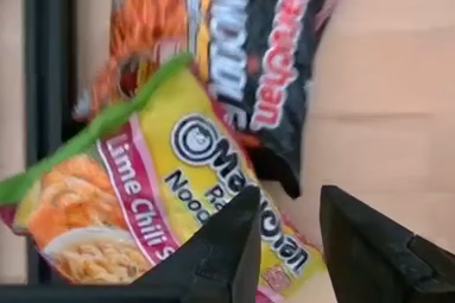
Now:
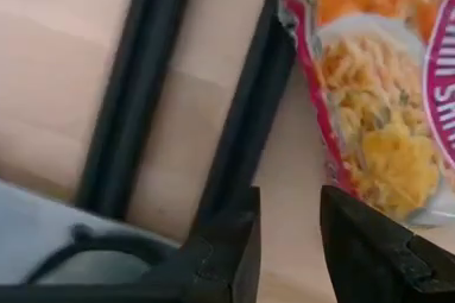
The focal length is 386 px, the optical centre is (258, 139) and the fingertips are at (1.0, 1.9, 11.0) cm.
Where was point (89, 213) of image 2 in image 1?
out of view
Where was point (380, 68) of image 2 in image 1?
[100, 260]
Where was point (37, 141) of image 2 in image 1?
out of view
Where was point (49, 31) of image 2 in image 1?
out of view
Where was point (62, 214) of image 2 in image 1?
out of view
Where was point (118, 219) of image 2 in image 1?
out of view
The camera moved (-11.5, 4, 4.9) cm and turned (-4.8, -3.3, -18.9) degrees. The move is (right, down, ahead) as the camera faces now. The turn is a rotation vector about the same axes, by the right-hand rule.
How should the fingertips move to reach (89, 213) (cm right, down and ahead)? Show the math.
Match in image 1: out of view, so can't triangulate
Estimated depth: about 16.6 cm
Right of the camera = (x - centre x) * depth / focal length = (89 - 258) * 16.6 / 386 = -7.3 cm
Down from the camera = (y - centre y) * depth / focal length = (213 - 139) * 16.6 / 386 = 3.2 cm
From the fingertips = (right, down, depth) - fingertips = (-7.3, 3.2, 16.6) - (1.0, 1.9, 11.0) = (-8.3, 1.3, 5.6) cm
Between the fingers? no
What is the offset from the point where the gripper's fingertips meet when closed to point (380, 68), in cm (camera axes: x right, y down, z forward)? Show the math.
Match in image 1: (100, 260)
Lens distortion: small
Corrected for the turn = (100, 260) rotated by (4.8, 3.3, 18.9) degrees = (103, 172)
Disparity in x = 103 - 380 = -277 px
Pixels from centre = 103 - 258 = -155 px
Depth = (focal length * move right - pixels from centre * move ahead) / disparity = (386 * (-11.5) - (-155) * 4.9) / (-277) = (-4439 - (-759.5)) / (-277) = -3679.5 / (-277) = 13.3 cm
Right of the camera = (x - centre x) * depth / focal length = (380 - 258) * 13.3 / 386 = 4.2 cm
Down from the camera = (y - centre y) * depth / focal length = (68 - 139) * 13.3 / 386 = -2.4 cm
From the fingertips = (right, down, depth) - fingertips = (4.2, -2.4, 13.3) - (1.0, 1.9, 11.0) = (3.2, -4.3, 2.3) cm
Between the fingers? no
